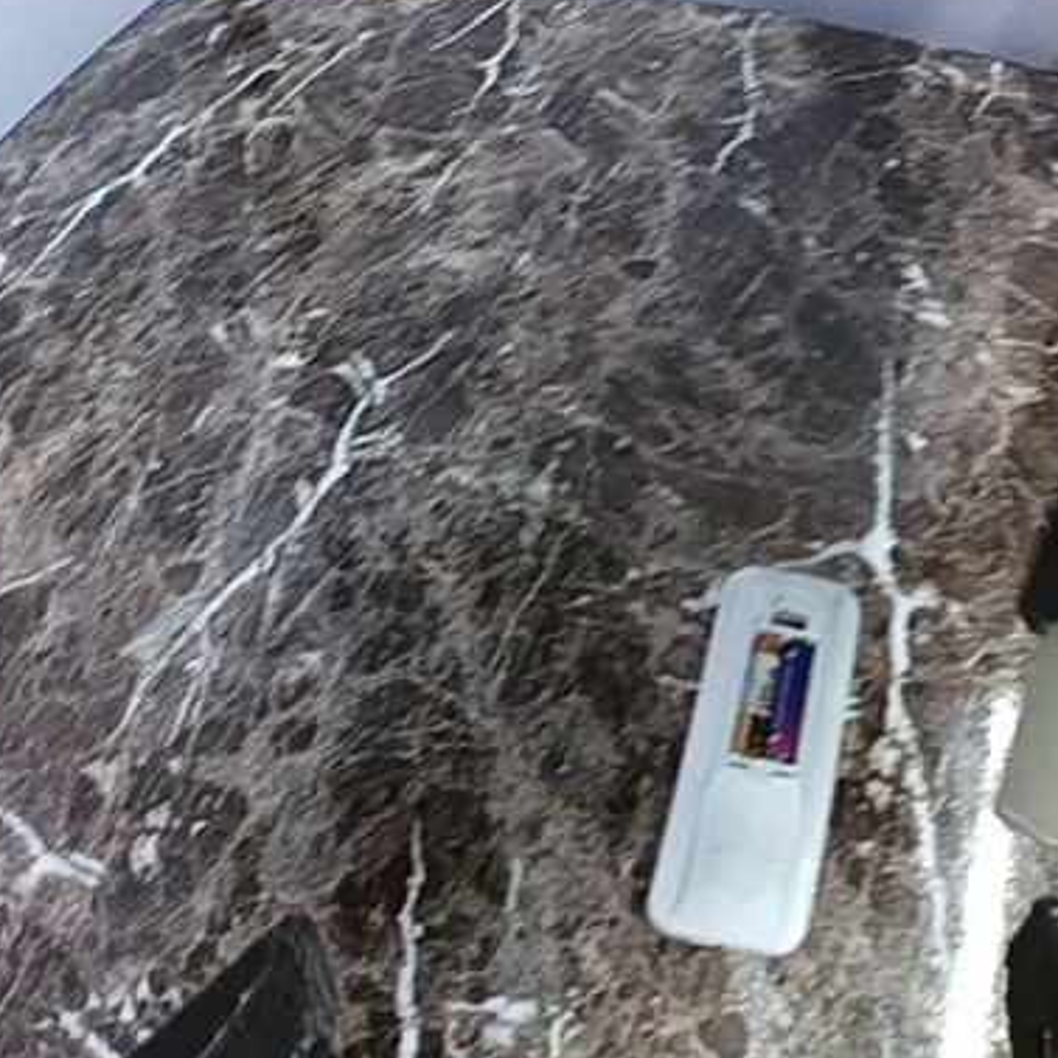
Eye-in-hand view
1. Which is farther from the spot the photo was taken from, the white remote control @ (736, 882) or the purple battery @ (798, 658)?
The purple battery
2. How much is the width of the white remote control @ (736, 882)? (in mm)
48 mm
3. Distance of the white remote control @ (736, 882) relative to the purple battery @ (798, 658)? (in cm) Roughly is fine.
8 cm
